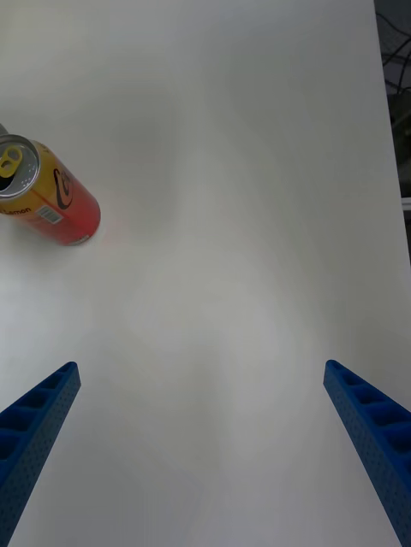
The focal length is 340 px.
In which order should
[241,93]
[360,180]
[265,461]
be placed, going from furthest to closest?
[241,93], [360,180], [265,461]

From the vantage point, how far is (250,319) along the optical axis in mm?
336

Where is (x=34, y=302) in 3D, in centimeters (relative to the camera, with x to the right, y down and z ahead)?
(-18.1, 2.9, 35.8)

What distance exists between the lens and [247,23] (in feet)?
1.312

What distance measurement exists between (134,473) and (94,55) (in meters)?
0.471

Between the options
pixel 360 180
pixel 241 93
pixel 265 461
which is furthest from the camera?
pixel 241 93

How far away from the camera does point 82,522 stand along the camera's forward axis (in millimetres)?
317

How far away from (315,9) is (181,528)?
57.9 cm

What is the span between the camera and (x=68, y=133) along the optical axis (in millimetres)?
390

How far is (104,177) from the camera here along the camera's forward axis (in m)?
0.377

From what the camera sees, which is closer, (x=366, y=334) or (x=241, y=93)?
(x=366, y=334)

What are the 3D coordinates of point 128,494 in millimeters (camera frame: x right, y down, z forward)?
(-72, 209, 317)

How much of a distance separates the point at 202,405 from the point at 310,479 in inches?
4.63

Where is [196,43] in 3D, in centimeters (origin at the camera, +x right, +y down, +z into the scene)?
(-0.9, -27.9, 40.0)

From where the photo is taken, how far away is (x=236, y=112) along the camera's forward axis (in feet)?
1.243

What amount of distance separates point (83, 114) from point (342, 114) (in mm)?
297

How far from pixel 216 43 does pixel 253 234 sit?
9.54 inches

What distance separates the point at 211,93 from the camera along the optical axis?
1.265ft

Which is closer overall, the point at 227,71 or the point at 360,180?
the point at 360,180

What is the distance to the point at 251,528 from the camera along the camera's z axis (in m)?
0.303

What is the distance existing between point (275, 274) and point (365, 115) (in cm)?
20.6

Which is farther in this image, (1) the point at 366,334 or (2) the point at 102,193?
(2) the point at 102,193

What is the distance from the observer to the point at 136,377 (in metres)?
0.335
